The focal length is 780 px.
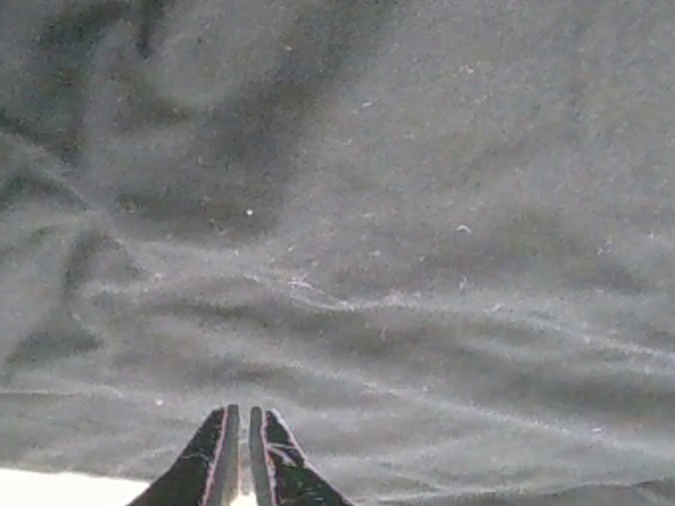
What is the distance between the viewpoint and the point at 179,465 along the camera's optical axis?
0.108m

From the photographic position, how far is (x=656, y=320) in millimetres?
242

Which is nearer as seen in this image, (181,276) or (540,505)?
(181,276)

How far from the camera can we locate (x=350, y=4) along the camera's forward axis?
16.0cm

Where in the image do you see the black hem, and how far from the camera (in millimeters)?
(445,481), 310 millimeters

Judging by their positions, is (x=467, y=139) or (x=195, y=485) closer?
(x=195, y=485)

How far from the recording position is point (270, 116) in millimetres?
174

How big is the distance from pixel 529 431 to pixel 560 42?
151 millimetres

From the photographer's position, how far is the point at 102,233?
19.1 centimetres

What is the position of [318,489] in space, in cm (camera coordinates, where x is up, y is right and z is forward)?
(-3.0, -0.3, 9.9)

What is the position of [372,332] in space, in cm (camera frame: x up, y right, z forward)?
(-2.3, 0.9, 23.2)

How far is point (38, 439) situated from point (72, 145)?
0.126m

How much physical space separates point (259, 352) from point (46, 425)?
0.260 ft

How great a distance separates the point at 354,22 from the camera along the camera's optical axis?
16.3 cm

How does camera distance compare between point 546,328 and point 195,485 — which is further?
point 546,328

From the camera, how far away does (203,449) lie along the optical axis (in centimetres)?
11.5

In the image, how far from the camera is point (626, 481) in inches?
12.51

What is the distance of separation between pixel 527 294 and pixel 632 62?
70 mm
